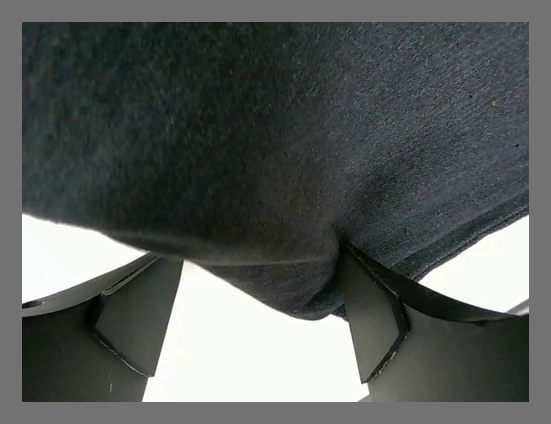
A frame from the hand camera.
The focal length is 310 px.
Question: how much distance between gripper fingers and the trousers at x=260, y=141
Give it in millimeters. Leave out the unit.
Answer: 59

